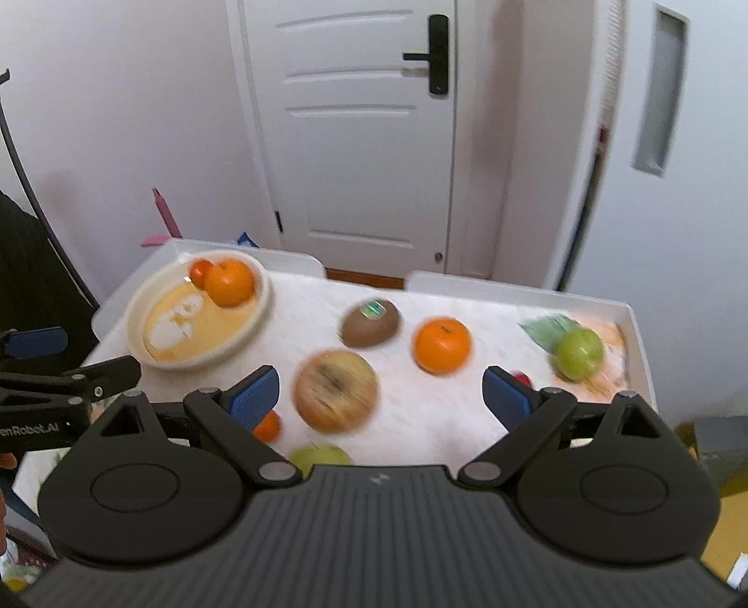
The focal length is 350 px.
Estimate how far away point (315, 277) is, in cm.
43.3
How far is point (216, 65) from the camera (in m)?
0.94
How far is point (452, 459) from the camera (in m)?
0.26
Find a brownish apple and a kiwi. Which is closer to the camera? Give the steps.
Brownish apple: pixel (335, 391), depth: about 25.9 cm
Kiwi: pixel (370, 323), depth: about 34.2 cm
Compare the depths: 25.9 < 34.2
Answer: brownish apple
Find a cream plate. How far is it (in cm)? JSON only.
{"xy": [140, 346], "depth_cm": 34.1}
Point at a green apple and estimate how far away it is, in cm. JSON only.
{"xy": [578, 353], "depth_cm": 28.8}
